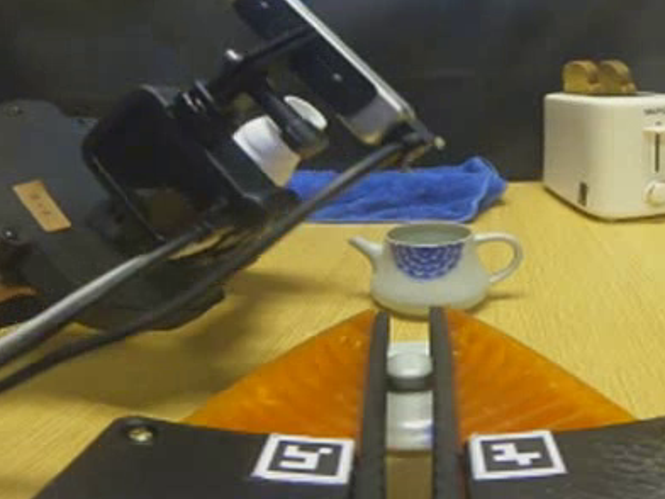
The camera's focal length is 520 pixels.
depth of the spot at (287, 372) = 12 centimetres
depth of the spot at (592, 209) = 53 centimetres
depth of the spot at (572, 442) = 7 centimetres
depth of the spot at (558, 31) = 64 centimetres
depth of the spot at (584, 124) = 52 centimetres
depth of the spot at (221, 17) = 70 centimetres
